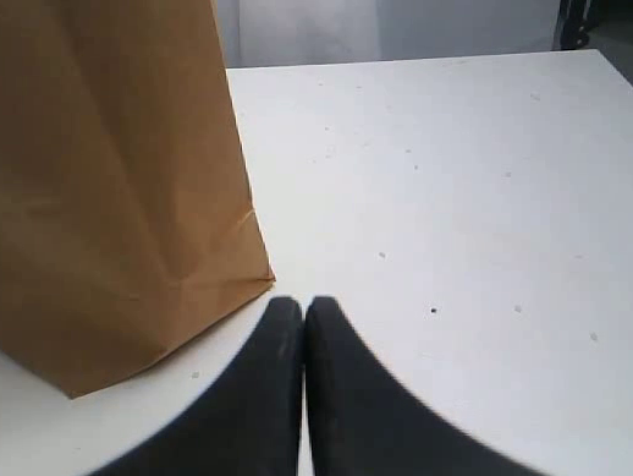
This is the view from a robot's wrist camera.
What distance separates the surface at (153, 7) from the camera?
9.3in from the camera.

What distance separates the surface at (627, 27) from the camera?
101.8in from the camera.

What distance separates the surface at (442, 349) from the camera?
13.5in from the camera.

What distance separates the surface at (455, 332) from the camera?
13.9in from the camera.

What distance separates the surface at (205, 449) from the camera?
2.6in from the camera.

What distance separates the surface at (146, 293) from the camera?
11.9in from the camera.

